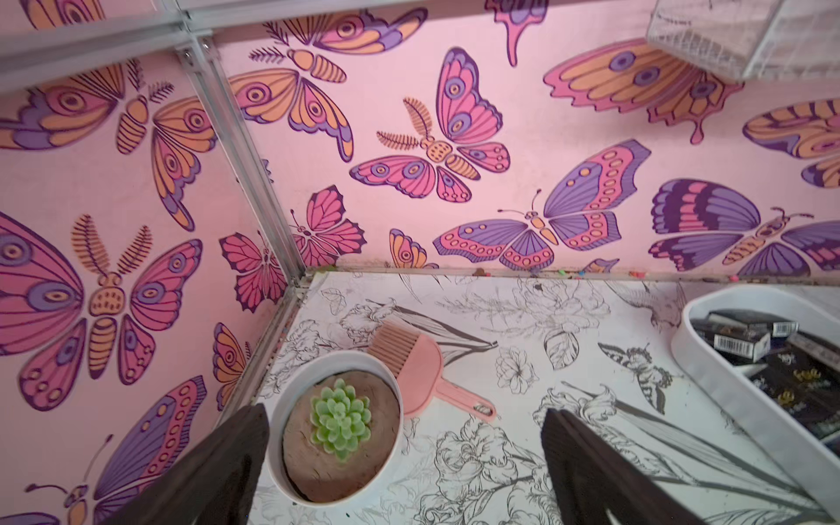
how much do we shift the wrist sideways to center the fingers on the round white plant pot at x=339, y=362 7.5 centimetres to the left
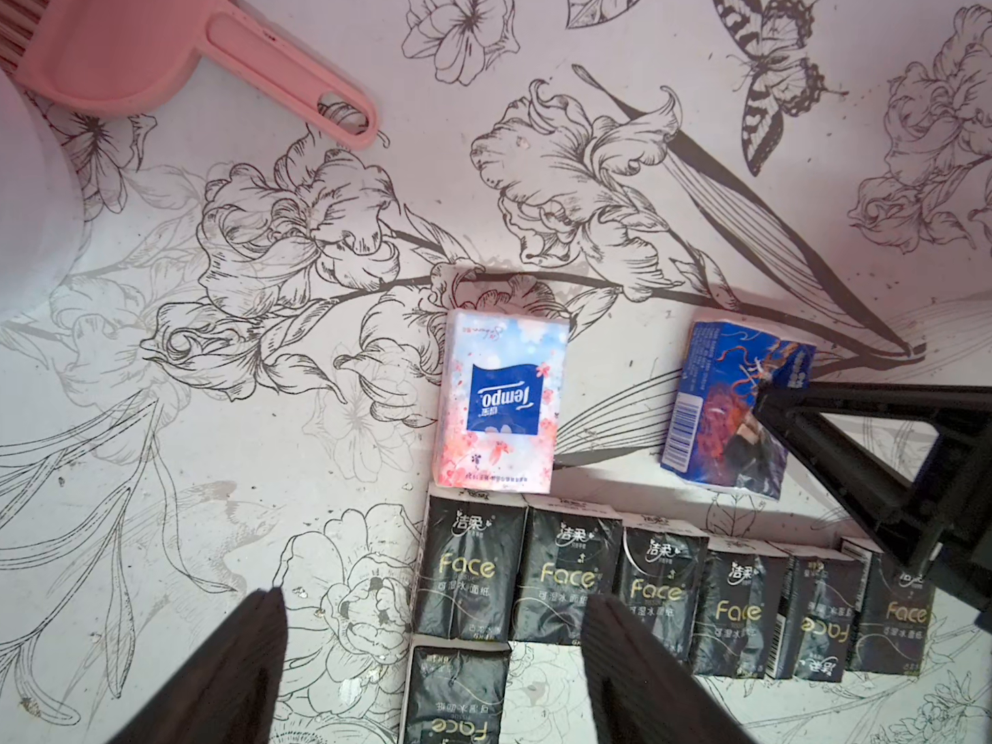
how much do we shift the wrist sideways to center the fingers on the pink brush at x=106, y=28 13.7 centimetres to the left
